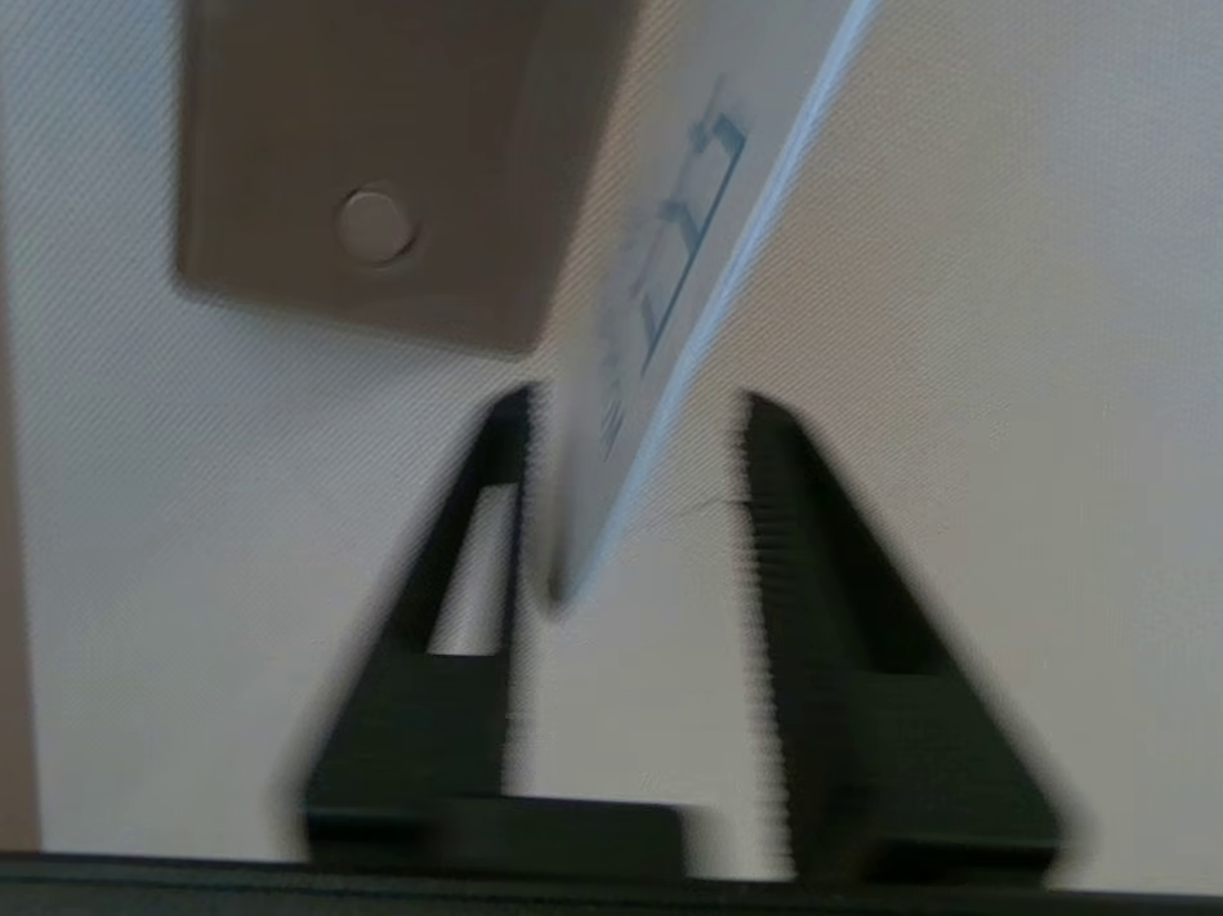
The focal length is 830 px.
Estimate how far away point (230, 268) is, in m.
0.170
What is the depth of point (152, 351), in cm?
18.5
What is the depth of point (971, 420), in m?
0.191
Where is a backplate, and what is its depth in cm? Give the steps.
Pixel: (376, 169)
Edges: (178, 160), (589, 171)
Size in the image = √((589 − 178)² + (171 − 160)²) = 411 px
True size ≈ 7.9 cm
Distance = focal length × true size / size in the image = 830 × 7.9 / 411 = 16.0 cm
